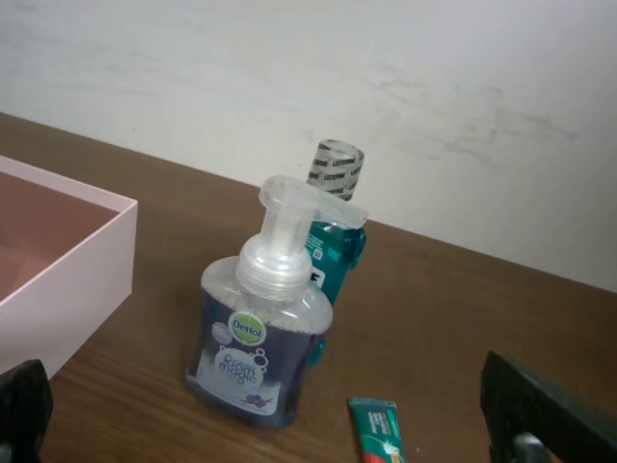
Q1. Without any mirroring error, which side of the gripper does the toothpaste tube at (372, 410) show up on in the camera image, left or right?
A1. right

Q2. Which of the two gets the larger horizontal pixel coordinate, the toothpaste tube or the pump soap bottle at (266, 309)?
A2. the toothpaste tube

